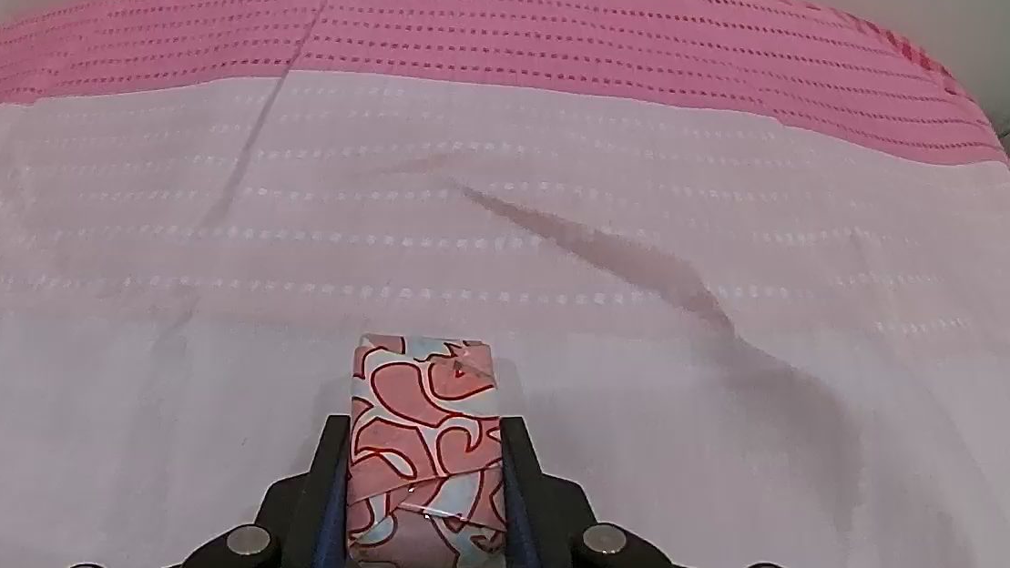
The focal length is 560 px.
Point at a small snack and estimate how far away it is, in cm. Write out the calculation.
Position in the image: (424, 479)
Edge pixels: (351, 454), (501, 454)
Span in the image = 501 - 351 = 150 px
Actual span ≈ 2.7 cm
Distance from the camera = focal length × actual span / span in the image = 560 × 2.7 / 150 = 10.1 cm
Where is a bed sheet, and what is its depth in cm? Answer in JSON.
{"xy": [763, 282], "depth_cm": 15.7}
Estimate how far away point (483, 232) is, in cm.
16.8
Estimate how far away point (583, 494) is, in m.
0.086
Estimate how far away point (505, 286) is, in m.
0.156
